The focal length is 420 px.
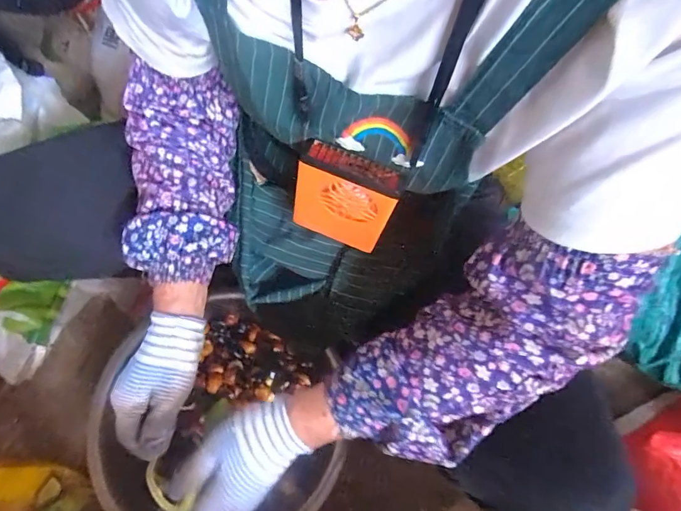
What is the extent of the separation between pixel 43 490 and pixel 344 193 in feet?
1.976

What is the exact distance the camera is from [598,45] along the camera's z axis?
19.2cm

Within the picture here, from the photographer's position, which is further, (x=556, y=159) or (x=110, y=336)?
(x=110, y=336)

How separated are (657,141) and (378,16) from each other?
15.8 cm

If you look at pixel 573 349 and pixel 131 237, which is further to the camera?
pixel 131 237

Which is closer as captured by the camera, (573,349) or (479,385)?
(573,349)

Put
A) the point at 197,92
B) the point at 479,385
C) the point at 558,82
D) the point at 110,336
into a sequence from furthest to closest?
the point at 110,336, the point at 197,92, the point at 479,385, the point at 558,82

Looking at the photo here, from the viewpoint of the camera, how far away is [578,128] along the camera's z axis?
23.2 cm

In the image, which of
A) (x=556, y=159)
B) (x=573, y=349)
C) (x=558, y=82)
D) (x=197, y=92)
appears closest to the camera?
(x=558, y=82)

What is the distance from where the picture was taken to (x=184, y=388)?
1.203ft

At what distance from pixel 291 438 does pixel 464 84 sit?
302mm

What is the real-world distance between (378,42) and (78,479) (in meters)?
0.689

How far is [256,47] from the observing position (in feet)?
0.887

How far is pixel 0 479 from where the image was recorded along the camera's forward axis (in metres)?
0.496

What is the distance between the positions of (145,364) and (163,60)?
0.843ft

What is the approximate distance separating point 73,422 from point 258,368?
0.312 metres

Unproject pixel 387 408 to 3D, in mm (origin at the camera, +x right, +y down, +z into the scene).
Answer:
(35, 117, 319)

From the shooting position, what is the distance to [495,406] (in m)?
0.321

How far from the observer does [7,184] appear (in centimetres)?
44.9

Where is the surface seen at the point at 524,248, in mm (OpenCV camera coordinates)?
(125, -4, 288)

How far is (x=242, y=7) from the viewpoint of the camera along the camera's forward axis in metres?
0.250

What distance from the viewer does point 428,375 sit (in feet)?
1.058

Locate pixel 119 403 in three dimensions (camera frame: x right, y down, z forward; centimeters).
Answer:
(-19.5, 13.0, 36.0)
